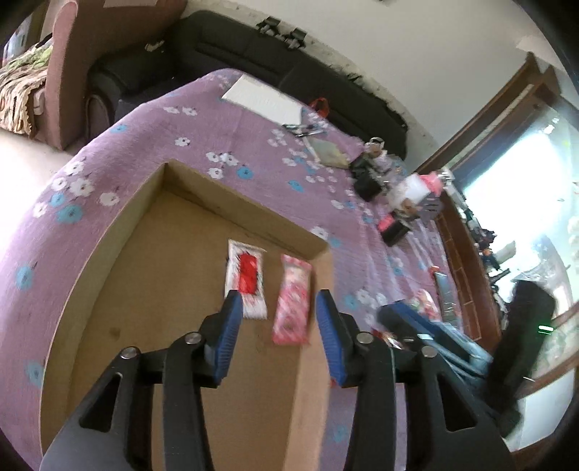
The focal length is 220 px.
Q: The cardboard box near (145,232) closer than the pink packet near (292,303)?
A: Yes.
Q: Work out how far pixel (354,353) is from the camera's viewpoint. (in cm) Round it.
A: 7
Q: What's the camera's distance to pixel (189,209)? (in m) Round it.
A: 0.22
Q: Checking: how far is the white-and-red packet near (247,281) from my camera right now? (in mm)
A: 203
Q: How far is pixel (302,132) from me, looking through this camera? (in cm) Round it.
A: 46
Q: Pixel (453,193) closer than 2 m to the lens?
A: Yes.
